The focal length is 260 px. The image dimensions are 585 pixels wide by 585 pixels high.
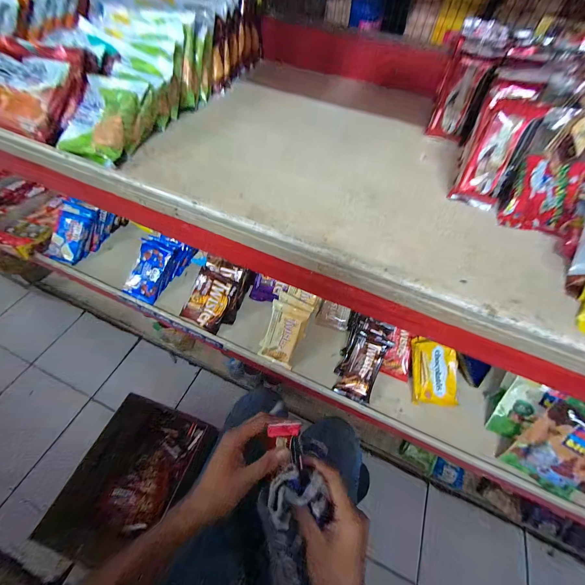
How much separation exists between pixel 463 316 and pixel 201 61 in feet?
1.409

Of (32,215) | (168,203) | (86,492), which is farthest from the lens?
(32,215)

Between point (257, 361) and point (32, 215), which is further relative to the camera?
point (32, 215)

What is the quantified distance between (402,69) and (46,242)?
2.957ft

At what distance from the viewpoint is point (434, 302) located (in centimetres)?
20.4

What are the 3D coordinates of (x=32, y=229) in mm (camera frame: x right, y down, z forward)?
(-691, -168, 689)

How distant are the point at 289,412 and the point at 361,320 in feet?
0.921

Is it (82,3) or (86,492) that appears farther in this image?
(86,492)

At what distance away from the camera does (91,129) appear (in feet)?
0.876

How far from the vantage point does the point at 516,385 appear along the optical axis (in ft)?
1.640

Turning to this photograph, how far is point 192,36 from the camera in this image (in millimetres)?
318

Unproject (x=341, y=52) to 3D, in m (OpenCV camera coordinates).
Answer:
(0.079, -0.391, 0.422)

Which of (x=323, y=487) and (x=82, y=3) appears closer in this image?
(x=323, y=487)

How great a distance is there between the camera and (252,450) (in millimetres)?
317

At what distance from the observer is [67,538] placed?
2.040 ft

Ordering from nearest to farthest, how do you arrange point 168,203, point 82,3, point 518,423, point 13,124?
point 168,203 → point 13,124 → point 82,3 → point 518,423

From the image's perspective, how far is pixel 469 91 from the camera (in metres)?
0.295

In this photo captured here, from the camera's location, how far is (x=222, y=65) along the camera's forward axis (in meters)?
0.376

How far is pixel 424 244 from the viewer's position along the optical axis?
239mm

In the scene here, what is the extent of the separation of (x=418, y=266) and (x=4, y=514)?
51.42 inches

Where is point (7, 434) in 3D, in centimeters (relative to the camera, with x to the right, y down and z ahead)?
(-106.0, 52.9, 96.6)

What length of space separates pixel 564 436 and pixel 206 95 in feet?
2.557

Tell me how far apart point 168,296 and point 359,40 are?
641 millimetres
